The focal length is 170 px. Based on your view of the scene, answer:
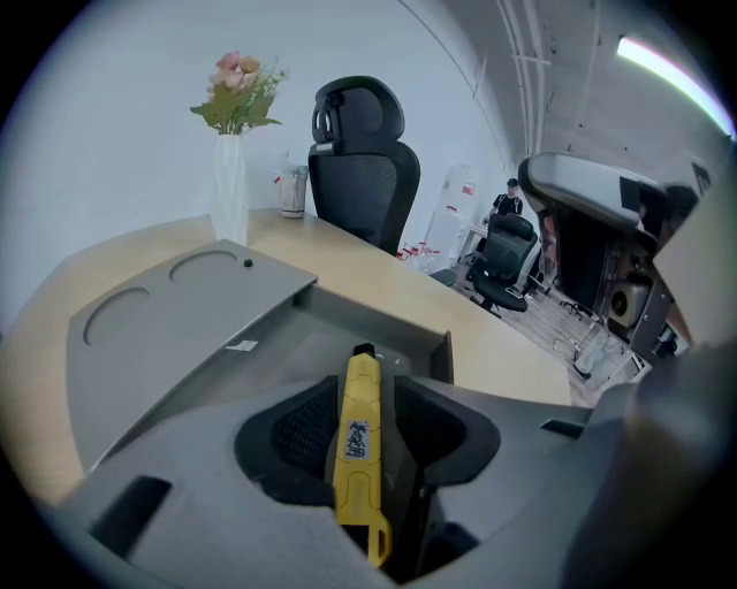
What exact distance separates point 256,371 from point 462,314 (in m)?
0.28

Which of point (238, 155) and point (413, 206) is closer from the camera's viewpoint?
point (238, 155)

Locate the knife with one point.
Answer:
(359,433)

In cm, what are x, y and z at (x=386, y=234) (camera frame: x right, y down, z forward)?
(4.7, -14.0, 41.9)

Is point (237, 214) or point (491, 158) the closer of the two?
point (237, 214)

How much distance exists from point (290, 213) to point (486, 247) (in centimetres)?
160.6

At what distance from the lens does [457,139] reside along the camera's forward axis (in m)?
1.19

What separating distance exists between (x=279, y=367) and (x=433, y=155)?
1.61 metres

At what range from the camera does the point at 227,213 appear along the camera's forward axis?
235 mm

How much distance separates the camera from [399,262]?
0.38 metres

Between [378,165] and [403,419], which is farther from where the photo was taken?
[378,165]

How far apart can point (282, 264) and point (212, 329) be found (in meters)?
0.10

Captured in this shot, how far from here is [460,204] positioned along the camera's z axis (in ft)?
4.52

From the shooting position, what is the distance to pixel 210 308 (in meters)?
0.11

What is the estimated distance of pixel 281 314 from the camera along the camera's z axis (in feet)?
0.55

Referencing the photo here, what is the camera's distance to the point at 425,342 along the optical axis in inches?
6.33

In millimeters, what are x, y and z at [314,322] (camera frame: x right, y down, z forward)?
(-57, 35, 182)

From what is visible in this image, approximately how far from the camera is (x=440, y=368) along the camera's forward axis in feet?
0.44
